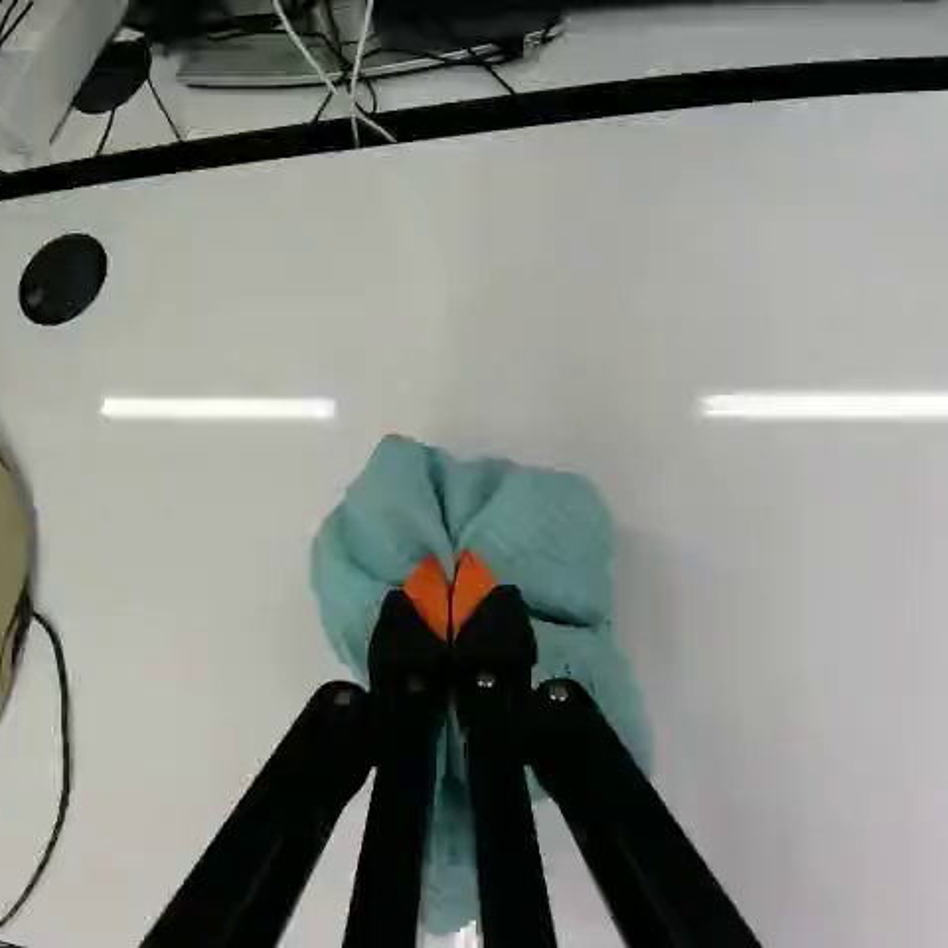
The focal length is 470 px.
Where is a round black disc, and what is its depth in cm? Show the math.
Pixel: (62, 281)
Edge pixels: (27, 315), (98, 244)
Span in the image = √((98 - 27)² + (315 - 244)²) = 100 px
Real span ≈ 8.8 cm
Distance from the camera = focal length × real span / span in the image = 470 × 8.8 / 100 = 41.4 cm
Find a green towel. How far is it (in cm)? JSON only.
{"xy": [522, 538], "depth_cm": 17.7}
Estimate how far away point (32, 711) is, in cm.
33.0
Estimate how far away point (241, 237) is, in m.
0.388
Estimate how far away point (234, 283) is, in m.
0.380
